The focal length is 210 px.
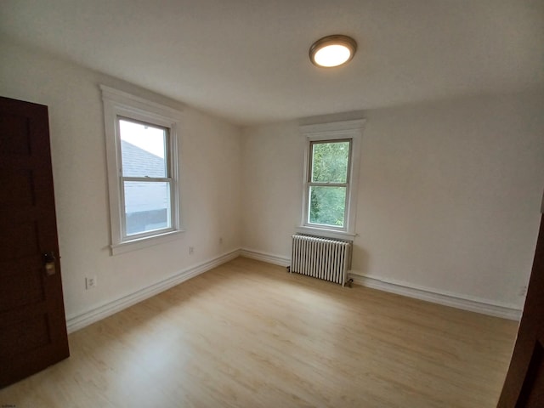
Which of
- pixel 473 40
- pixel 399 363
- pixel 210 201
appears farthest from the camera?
pixel 210 201

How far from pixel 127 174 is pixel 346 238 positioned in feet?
9.53

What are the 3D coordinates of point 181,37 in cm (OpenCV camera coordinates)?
(-63, -117, 150)

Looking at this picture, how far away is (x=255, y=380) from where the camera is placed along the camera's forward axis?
1559 millimetres

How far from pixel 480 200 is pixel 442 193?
1.15ft

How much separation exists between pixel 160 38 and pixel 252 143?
2.30 metres

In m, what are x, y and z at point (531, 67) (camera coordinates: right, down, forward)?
(2.09, -1.10, 1.72)

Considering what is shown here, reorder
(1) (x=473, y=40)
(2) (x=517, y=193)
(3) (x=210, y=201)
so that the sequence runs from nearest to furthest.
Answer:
(1) (x=473, y=40) < (2) (x=517, y=193) < (3) (x=210, y=201)

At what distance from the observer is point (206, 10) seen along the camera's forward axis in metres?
1.26

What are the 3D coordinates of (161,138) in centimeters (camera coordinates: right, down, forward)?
(-140, -84, 272)

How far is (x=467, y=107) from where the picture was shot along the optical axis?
2.35 meters

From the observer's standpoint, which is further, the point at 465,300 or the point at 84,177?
the point at 465,300

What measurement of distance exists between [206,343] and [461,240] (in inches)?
116

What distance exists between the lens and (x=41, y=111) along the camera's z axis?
154cm

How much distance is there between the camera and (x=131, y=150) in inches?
94.0

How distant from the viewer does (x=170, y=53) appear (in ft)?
5.50

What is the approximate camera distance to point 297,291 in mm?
2861

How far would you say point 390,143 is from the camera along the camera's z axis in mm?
2756

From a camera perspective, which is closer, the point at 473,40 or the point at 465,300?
the point at 473,40

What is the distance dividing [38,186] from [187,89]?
1572 mm

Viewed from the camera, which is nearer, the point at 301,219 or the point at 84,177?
the point at 84,177

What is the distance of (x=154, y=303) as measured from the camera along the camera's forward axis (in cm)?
248

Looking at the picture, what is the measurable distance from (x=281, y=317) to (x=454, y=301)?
6.86ft
